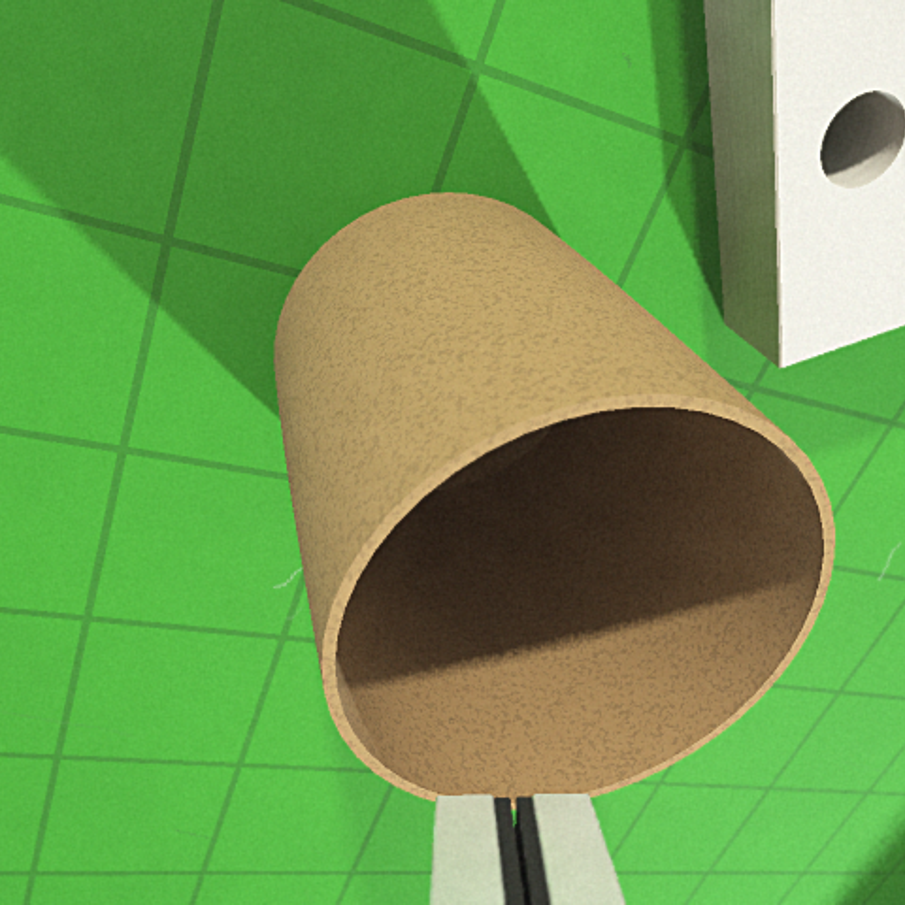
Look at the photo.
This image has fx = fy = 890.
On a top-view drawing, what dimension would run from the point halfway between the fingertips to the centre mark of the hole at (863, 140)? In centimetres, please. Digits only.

11.9

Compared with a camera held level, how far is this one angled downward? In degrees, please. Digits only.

55

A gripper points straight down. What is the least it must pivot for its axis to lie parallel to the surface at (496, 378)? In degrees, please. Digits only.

0

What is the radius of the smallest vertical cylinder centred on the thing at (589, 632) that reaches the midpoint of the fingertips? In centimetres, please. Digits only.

2.3

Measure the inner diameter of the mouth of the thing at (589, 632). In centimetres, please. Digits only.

7.6

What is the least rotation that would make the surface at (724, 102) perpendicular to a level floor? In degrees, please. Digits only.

0

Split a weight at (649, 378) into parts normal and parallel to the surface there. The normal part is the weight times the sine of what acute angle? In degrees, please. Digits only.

0

